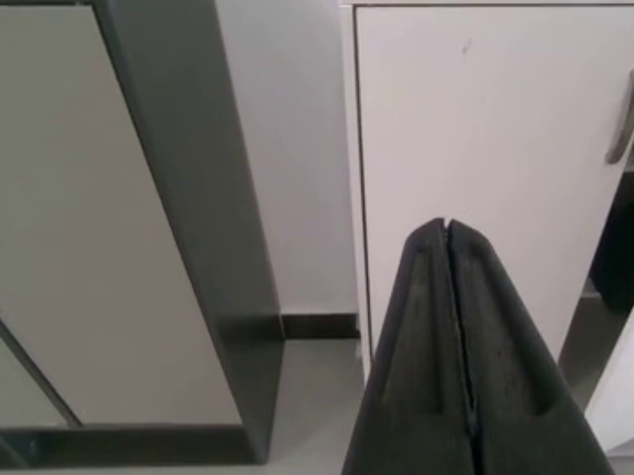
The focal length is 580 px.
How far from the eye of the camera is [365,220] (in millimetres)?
545

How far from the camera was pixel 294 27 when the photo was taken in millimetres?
706

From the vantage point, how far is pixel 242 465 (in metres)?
0.933

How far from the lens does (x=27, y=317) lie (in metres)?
0.681

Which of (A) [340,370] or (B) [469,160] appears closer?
(B) [469,160]

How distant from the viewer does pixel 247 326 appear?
81.9cm

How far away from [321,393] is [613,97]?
0.725 meters

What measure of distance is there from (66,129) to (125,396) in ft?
1.374

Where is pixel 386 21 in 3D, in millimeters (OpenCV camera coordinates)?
(50, -152, 413)

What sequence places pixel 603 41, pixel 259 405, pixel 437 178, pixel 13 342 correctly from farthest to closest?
pixel 259 405 → pixel 13 342 → pixel 437 178 → pixel 603 41

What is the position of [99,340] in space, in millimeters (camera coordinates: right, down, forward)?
(-247, 120, 702)

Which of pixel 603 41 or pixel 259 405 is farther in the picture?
pixel 259 405

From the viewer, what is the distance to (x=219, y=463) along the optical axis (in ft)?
3.058

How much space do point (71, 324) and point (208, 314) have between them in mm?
156

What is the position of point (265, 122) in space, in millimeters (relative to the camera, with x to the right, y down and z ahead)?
(-67, -154, 804)

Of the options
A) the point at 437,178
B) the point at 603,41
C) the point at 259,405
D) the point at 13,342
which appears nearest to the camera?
the point at 603,41

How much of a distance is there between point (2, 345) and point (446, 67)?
0.599 m

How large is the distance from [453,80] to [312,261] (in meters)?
0.570

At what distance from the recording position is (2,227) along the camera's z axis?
23.04 inches

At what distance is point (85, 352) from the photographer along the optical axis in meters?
0.721

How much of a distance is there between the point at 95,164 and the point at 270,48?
0.976 ft

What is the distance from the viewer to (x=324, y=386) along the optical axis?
1.020 m

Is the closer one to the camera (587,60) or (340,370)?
(587,60)
